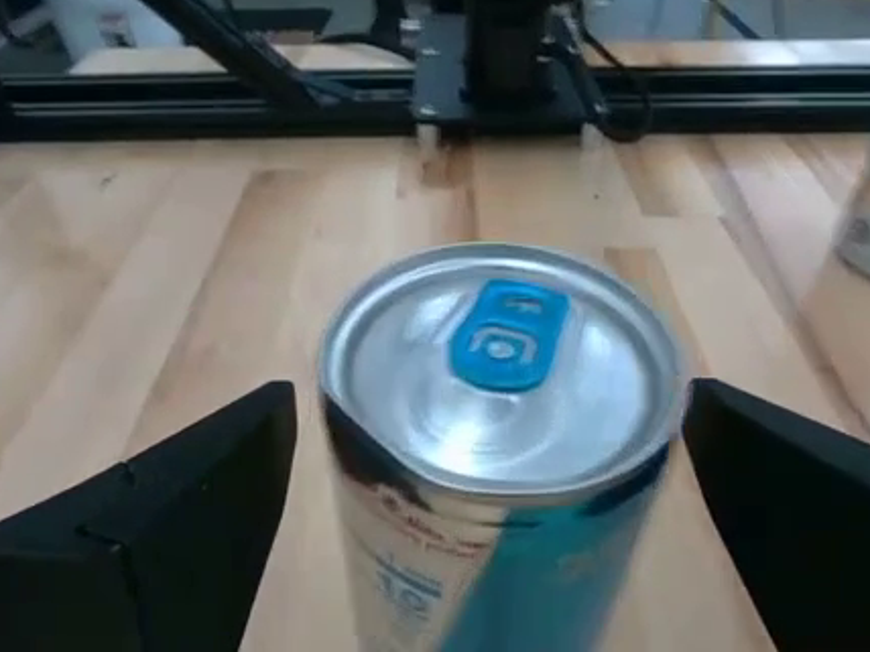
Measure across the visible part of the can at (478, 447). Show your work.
Physical size ≈ 4.5 cm
Edges: (332, 447), (667, 447)
Apparent size = 667 - 332 = 335 px
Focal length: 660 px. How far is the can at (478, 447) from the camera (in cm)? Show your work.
Depth = focal length × physical size / apparent size = 660 × 4.5 / 335 = 8.9 cm
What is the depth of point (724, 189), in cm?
38.7
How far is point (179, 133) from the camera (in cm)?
45.0
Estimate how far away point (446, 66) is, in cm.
46.2
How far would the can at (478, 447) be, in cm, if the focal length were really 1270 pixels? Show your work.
Depth = focal length × physical size / apparent size = 1270 × 4.5 / 335 = 17.1 cm
